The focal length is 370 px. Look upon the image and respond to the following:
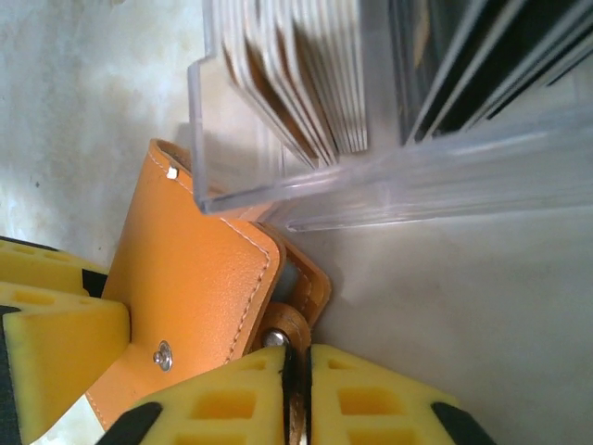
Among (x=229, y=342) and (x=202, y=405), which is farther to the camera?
(x=229, y=342)

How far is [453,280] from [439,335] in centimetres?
1.2

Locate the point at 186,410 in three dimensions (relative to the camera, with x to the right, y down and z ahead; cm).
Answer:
(-1.9, 3.2, 6.3)

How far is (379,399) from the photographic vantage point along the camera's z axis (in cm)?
7.1

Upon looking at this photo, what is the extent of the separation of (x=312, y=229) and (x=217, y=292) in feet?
0.10

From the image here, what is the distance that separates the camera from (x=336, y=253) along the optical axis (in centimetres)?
9.4

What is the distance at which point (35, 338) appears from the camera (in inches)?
3.54

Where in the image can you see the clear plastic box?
[417, 176]

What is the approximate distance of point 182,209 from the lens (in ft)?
0.33

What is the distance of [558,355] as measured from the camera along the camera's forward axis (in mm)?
67

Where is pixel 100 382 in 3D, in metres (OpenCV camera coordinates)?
(-0.073, 0.058, 0.134)

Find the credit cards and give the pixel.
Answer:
(314, 84)

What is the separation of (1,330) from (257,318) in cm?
6.1

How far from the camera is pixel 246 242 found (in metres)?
0.09

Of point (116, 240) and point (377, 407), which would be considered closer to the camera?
point (377, 407)

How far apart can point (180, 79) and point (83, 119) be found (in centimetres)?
7.3

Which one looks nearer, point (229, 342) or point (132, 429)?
point (132, 429)

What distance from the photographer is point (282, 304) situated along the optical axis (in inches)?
3.62

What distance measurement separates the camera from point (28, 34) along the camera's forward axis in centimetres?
21.1
